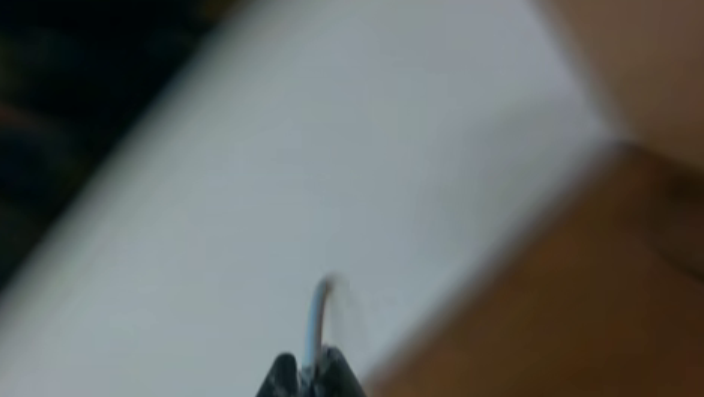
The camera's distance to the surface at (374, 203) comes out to fifty-one centimetres.
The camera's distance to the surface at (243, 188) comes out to forty-four centimetres.
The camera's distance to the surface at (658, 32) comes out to forty centimetres.
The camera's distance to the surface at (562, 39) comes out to fifty centimetres.
